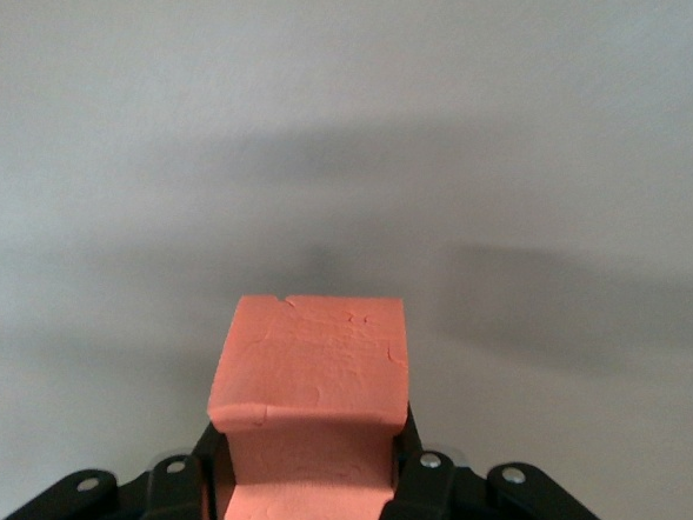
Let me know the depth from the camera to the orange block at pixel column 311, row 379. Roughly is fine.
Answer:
The depth is 14 cm.
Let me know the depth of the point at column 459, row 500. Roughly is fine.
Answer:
The depth is 11 cm.
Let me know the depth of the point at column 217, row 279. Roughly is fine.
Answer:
The depth is 35 cm.
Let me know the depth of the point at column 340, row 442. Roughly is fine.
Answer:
The depth is 13 cm.
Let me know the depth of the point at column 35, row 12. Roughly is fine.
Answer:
The depth is 33 cm.
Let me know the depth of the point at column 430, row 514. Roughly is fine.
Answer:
The depth is 9 cm.
